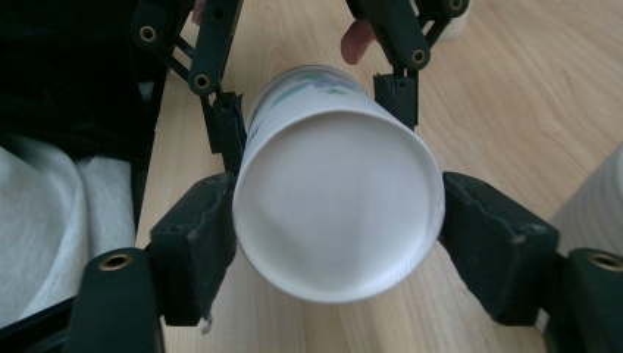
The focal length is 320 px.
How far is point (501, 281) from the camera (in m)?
0.071
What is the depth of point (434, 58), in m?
0.287
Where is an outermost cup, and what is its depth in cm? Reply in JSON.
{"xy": [340, 208], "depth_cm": 8.0}
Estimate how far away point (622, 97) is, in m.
0.227
